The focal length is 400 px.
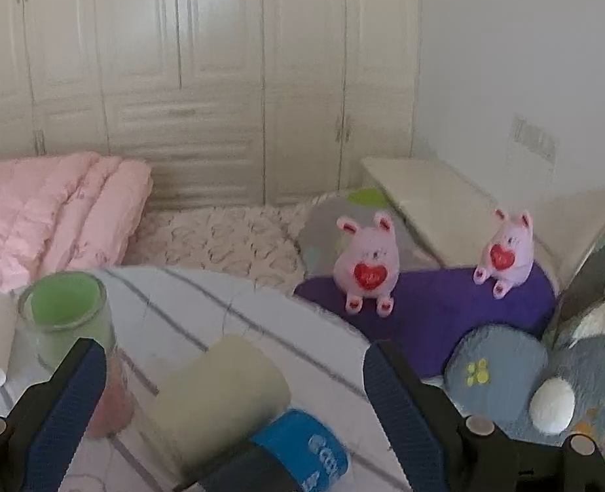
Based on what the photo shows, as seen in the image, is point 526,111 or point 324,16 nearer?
point 526,111

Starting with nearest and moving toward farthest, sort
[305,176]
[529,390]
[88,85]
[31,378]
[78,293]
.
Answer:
[78,293], [31,378], [529,390], [88,85], [305,176]

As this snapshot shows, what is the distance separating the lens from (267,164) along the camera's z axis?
2.033 m

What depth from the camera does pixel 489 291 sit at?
736mm

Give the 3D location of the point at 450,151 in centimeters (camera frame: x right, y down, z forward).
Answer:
(67.3, -41.3, 169.0)

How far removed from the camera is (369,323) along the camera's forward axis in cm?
67.7

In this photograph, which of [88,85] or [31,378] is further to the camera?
[88,85]

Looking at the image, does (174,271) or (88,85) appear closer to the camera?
(174,271)

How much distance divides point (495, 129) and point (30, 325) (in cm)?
152.5

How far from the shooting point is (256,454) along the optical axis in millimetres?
232

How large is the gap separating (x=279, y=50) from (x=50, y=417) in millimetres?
1947

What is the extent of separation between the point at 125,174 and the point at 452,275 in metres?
1.195

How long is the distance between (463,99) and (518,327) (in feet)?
3.745

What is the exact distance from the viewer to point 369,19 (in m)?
1.738

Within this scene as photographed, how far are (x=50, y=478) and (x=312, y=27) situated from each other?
6.522 feet

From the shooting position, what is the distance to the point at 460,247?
43.62 inches

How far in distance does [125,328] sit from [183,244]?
1029mm

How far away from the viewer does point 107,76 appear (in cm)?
166.4

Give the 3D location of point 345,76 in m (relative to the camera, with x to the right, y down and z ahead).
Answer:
(0.234, -0.829, 1.870)

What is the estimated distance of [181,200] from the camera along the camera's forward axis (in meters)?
2.032

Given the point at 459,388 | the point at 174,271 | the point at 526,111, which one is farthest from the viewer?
the point at 526,111

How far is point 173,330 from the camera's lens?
40.7cm

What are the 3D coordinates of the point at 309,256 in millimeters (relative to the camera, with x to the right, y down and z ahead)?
(22, 33, 1274)
